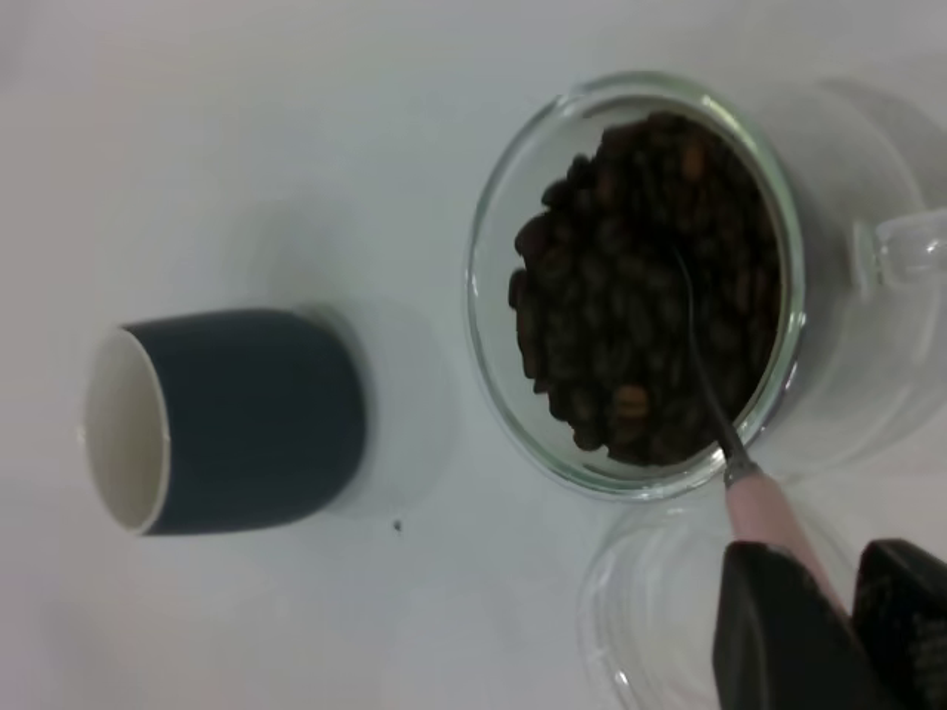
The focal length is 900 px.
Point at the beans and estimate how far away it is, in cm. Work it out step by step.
Position in the image: (651, 283)
Edge pixels: (540, 393), (759, 196)
Size in the image = sqrt((759 - 540)^2 + (393 - 196)^2) = 295 px
Physical size ≈ 6.8 cm
Distance from the camera = focal length * physical size / size in the image = 900 * 6.8 / 295 = 20.7 cm
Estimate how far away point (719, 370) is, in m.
0.196
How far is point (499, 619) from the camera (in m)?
0.337
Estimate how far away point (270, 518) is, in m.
0.368
